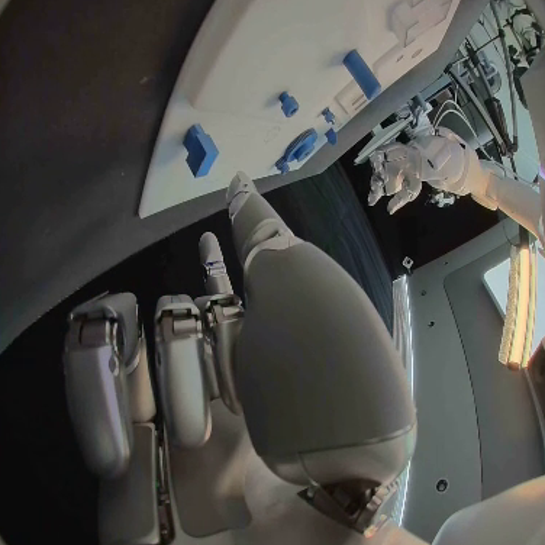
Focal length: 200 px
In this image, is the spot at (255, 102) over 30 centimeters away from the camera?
No.
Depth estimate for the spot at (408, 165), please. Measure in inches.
Around 13.6 inches.
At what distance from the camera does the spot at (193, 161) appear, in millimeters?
Around 124 millimeters.
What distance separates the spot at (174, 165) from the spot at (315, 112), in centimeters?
Around 18.6 centimeters.
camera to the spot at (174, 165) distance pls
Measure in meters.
Around 0.143 meters.
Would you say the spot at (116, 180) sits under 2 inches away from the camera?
No.
